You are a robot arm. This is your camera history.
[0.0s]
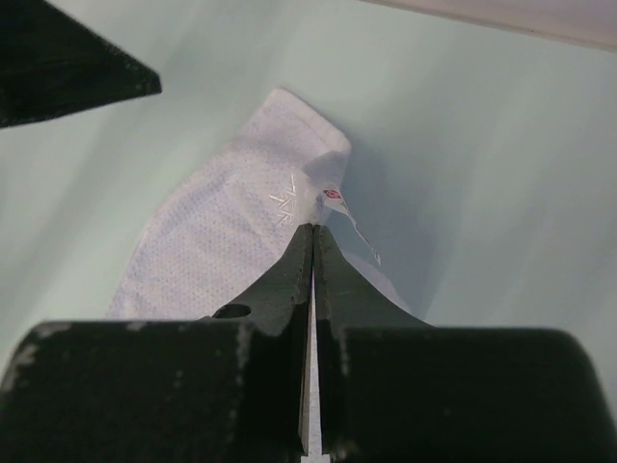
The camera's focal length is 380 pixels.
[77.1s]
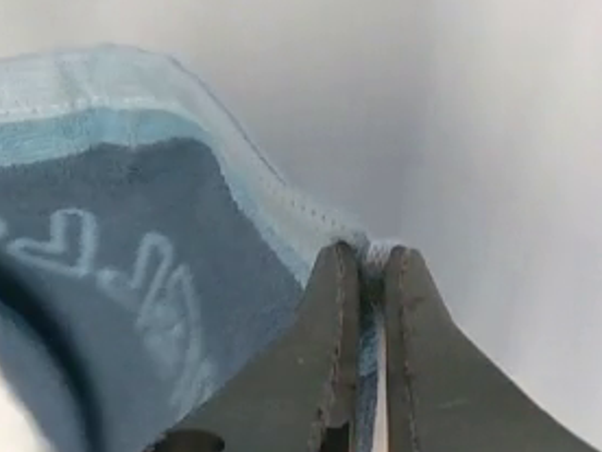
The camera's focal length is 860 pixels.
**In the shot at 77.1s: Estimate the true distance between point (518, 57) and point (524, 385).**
Straight line: 5.9 in.

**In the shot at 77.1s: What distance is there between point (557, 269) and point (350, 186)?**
4.1 in or so.

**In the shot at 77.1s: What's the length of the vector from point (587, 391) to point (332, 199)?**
I get 5.7 in.

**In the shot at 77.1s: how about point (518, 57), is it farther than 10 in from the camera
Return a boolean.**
True

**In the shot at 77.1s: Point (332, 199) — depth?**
Maybe 15.9 in.

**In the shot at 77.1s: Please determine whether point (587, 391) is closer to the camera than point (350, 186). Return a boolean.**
True

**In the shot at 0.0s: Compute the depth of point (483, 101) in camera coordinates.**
The camera is 10.3 in from point (483, 101).

